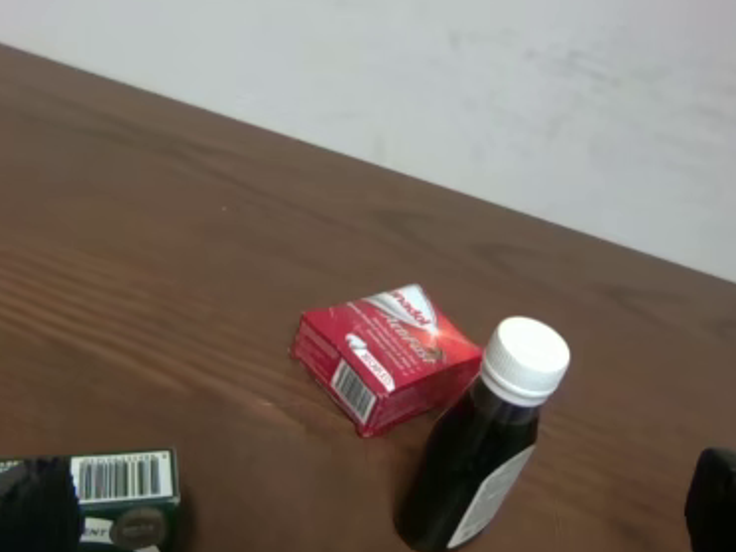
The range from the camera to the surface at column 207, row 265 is 42.7 centimetres.
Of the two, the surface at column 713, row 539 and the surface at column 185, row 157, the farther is the surface at column 185, row 157.
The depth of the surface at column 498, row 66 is 57.1 centimetres.
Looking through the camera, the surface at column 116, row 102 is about 60.7 centimetres away.
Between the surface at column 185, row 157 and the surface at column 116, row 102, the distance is 12.4 centimetres.
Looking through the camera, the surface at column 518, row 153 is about 60.6 centimetres away.
